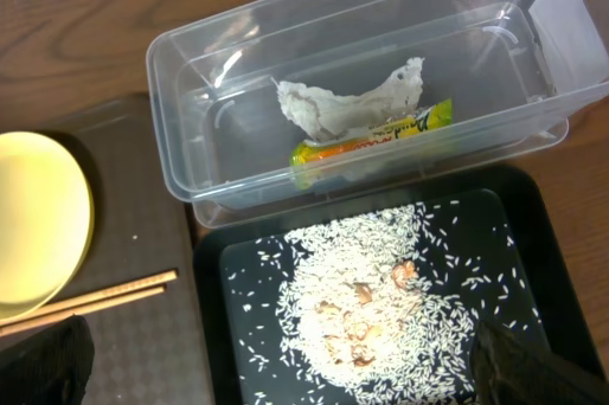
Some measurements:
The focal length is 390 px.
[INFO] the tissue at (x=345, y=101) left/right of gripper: Right.
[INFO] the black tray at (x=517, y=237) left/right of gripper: Right.
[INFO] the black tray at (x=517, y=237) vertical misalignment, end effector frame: 7.5 cm down.
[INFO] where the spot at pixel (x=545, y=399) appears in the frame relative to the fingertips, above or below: Below.
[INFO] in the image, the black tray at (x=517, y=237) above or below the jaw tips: Above.
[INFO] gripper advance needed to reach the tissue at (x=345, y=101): 27.3 cm.
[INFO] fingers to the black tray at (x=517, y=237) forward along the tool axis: 20.0 cm.
